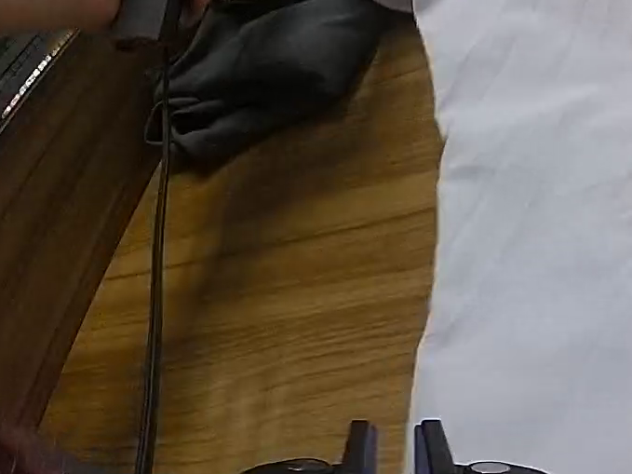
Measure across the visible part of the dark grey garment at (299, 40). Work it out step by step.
Real size ≈ 18.6 cm
Opposite edges: (172, 108), (374, 1)
Apparent size = √((374 − 172)² + (108 − 1)²) = 229 px
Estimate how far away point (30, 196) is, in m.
0.47
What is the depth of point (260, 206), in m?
0.47
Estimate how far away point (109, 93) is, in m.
0.56
